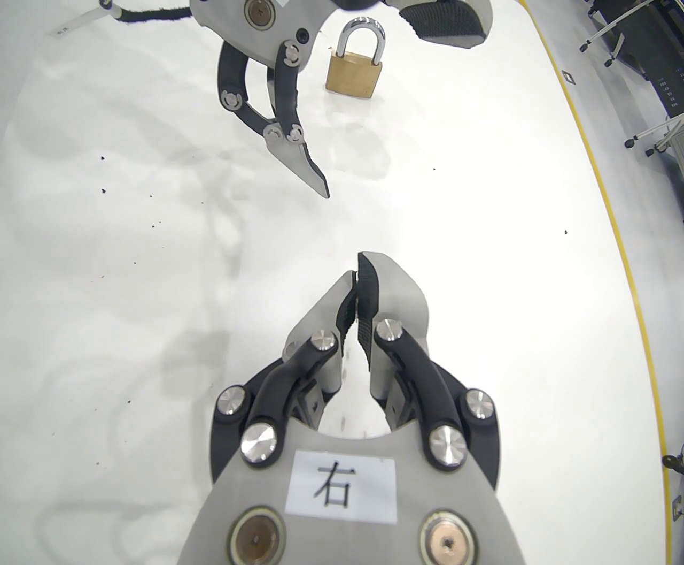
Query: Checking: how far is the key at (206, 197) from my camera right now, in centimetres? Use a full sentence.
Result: I'd need a view that shows the key, and this one doesn't.
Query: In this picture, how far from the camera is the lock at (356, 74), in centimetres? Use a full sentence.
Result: The camera sees the lock at (356, 74) at a depth of 22.2 cm.
